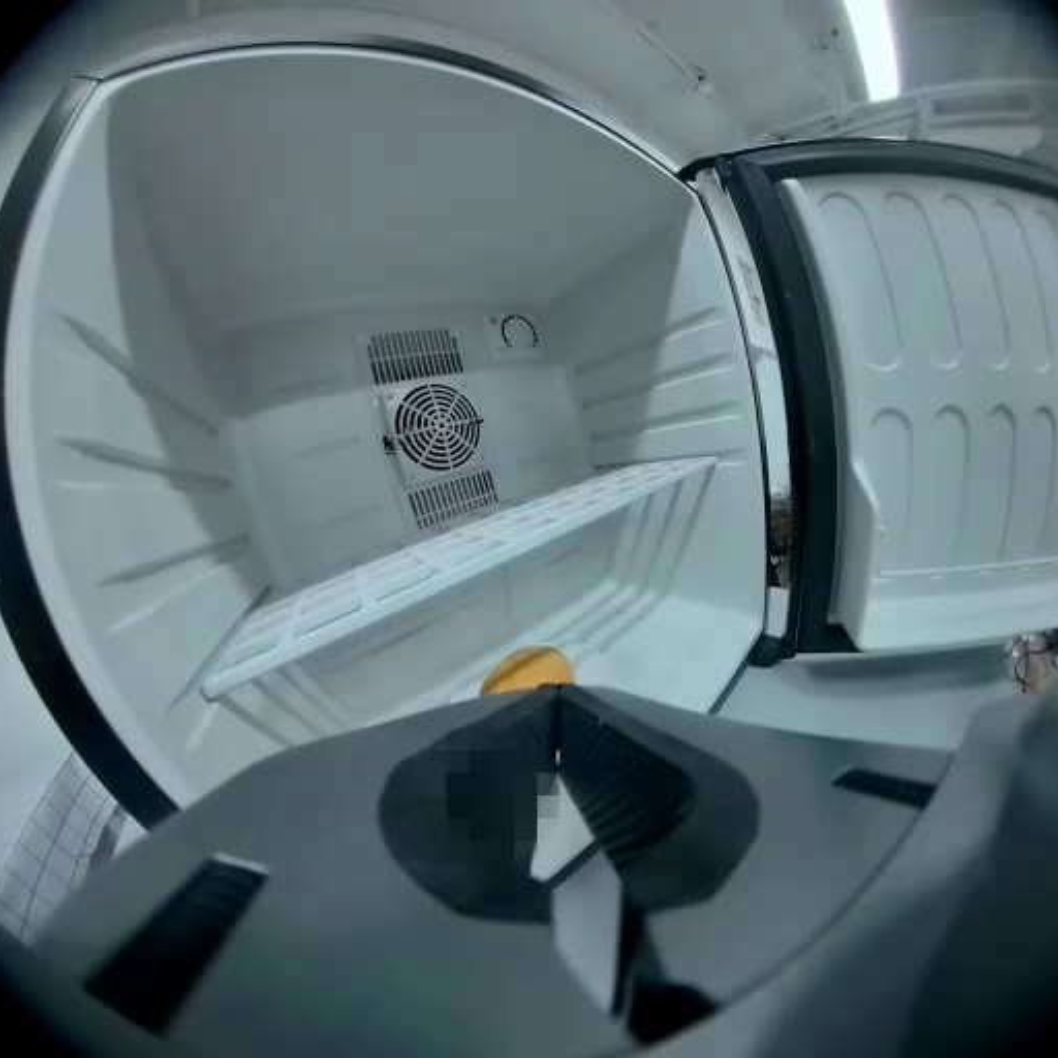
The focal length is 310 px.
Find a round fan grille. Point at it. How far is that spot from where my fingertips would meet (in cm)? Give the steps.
Where the fingertips would meet: pixel (572, 671), depth ≈ 11.0 cm
Round fan grille: pixel (437, 428), depth ≈ 27.2 cm
Forward = object depth - fingertip depth = 27.2 - 11.0 = 16.2 cm
Right of the fingertips ≈ -11.3 cm
Down from the fingertips ≈ -14.6 cm
Total distance = √(forward² + right² + down²) = √(16.2² + (-11.3)² + (-14.6)²) = 24.6 cm
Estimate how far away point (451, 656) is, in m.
0.300
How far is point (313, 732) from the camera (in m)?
0.140
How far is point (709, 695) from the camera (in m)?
0.221
